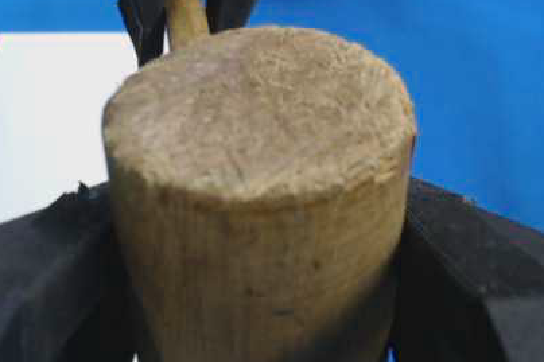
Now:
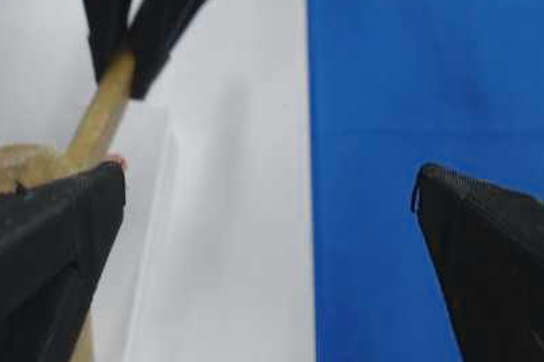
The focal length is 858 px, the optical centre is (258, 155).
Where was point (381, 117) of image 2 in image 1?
hidden
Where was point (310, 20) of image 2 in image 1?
hidden
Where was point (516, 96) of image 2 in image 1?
out of view
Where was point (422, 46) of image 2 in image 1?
[447, 140]
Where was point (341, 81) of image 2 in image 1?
hidden
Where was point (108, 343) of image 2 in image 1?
out of view
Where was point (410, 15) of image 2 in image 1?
[432, 103]
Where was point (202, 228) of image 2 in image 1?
out of view
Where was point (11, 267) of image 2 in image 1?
on the gripper
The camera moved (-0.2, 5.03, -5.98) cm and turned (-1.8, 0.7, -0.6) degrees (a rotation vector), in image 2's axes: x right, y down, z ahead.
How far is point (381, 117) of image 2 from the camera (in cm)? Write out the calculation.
Match in image 1: hidden, so can't triangulate
Depth ≈ 53.4 cm
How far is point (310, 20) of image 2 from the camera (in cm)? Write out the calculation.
Match in image 1: hidden, so can't triangulate
Depth ≈ 60.8 cm
